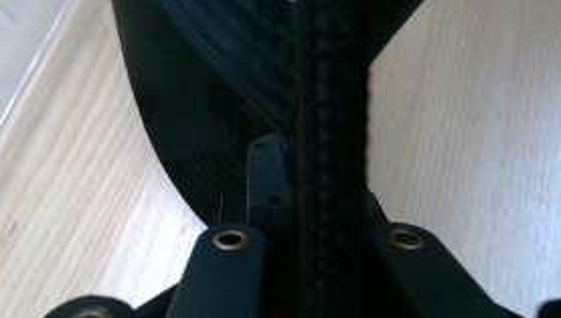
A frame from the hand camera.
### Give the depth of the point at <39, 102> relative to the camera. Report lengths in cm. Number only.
28.1

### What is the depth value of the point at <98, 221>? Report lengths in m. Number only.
0.226

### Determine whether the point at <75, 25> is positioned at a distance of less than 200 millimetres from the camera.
No.

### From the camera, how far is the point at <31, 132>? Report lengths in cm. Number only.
26.0

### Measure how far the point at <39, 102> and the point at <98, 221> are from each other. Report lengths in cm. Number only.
11.1

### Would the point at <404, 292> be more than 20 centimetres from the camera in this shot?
No.

